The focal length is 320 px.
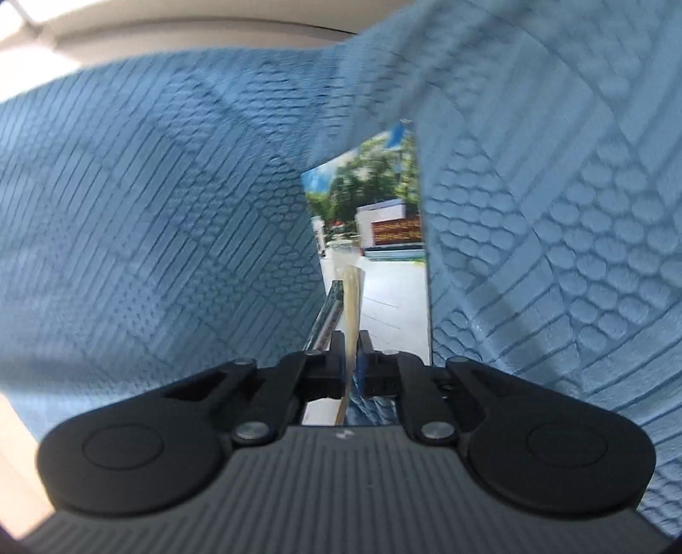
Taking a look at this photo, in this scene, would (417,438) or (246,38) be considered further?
(246,38)

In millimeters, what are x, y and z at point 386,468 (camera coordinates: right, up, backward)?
(7, -34, -46)

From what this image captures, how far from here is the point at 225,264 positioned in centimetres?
26.9

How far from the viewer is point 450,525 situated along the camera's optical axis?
0.033 metres

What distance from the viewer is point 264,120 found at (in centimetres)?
25.2

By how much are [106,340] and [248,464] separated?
287 millimetres

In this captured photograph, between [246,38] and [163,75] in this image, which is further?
[246,38]

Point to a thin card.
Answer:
[353, 298]

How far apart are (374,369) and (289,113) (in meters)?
0.243

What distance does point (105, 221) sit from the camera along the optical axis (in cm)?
22.0

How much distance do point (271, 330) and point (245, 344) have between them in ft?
0.096

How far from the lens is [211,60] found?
21.4 centimetres

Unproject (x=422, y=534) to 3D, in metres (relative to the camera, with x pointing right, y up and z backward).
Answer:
(0.011, -0.038, -0.033)

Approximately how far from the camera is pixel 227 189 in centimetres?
25.7

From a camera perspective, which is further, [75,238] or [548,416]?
[75,238]

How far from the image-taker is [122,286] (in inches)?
9.24

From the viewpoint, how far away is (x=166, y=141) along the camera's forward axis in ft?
0.737

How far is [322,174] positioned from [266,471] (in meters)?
0.251

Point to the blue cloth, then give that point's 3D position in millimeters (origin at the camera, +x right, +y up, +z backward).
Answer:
[170, 212], at (-153, 48, -241)
